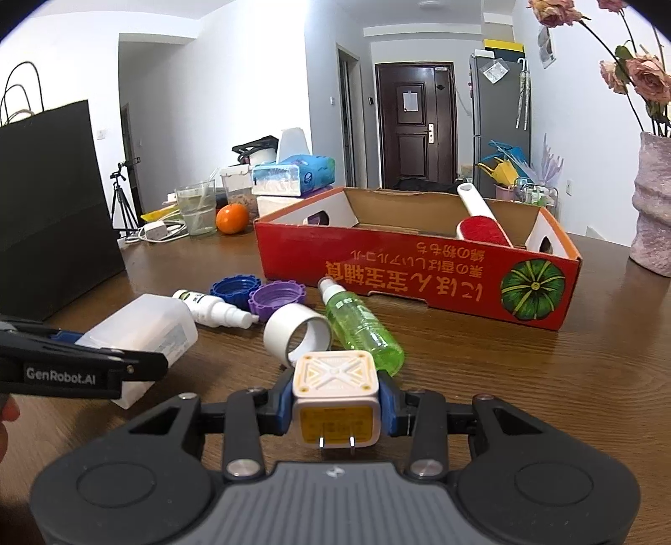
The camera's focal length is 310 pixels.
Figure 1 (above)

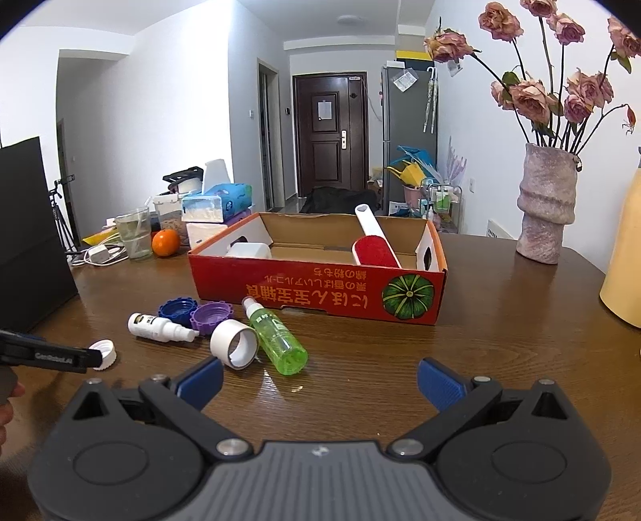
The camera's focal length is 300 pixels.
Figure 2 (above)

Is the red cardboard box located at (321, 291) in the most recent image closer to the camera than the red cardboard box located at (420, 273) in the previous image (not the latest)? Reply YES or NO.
NO
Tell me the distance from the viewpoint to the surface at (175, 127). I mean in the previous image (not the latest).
294.8 cm
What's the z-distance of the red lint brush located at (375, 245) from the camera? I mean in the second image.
41.8 cm
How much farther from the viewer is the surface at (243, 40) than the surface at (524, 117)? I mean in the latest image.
141.9 cm
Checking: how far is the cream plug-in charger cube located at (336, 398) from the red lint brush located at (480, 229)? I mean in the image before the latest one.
28.9 cm
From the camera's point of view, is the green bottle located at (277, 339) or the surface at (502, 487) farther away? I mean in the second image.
The green bottle located at (277, 339)
